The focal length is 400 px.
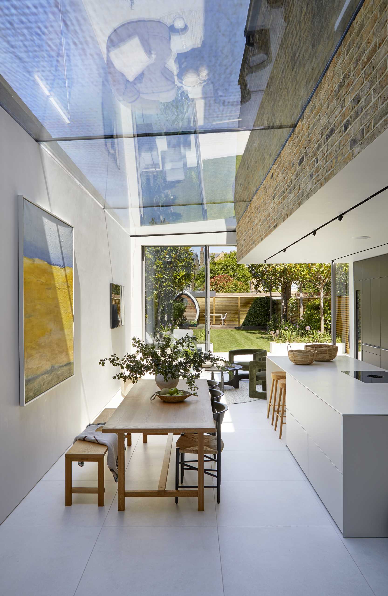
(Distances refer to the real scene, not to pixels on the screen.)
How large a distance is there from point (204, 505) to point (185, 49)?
3.26m

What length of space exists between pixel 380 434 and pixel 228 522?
127cm

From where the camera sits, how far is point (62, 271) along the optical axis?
4.16 meters

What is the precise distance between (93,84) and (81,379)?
3.34 metres

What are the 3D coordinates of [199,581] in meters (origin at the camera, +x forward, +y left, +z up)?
(2.30, -0.03, -1.63)

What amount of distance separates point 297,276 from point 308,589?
10.9m

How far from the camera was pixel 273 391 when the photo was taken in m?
5.65

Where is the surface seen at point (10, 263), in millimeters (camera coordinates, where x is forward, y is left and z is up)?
(3045, 1394, 262)

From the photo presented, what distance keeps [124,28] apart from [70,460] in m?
3.00

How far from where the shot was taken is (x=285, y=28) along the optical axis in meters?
2.45

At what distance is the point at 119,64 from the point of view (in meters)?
2.52

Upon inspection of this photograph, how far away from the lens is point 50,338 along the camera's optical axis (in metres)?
3.79

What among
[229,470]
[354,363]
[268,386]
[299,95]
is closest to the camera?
[299,95]

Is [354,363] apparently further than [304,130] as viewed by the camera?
Yes

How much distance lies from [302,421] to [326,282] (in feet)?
31.1

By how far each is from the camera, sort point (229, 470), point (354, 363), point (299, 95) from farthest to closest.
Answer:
point (354, 363)
point (229, 470)
point (299, 95)

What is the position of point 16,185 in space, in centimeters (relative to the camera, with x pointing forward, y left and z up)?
(322, 142, 90)

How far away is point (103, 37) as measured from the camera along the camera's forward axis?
228 cm

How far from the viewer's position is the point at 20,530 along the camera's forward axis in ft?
9.23

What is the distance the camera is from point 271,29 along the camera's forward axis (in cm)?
244

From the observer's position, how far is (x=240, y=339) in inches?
518

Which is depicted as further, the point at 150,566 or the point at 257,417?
the point at 257,417

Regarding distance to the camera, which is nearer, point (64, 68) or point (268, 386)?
point (64, 68)
